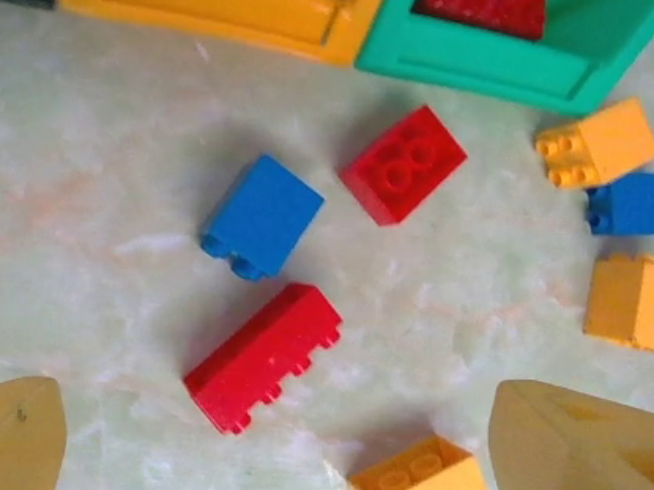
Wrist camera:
Q: Suppose the orange brick seen at [416, 489] is slid to the left in the camera's view while the gripper stays still. Relative to the gripper, is the orange brick seen at [416, 489] moving away from it or toward it?
A: toward it
Q: Taking the top-left corner as the origin, which would have the maximum y pixel coordinate, the orange brick seen at [416, 489] or the blue brick seen at [263, 215]?
A: the orange brick
Q: Does nudging the orange brick seen at [416, 489] on its right side, as the camera sees it, move it farther or closer, relative to the long red brick seen at [263, 356]?
A: closer
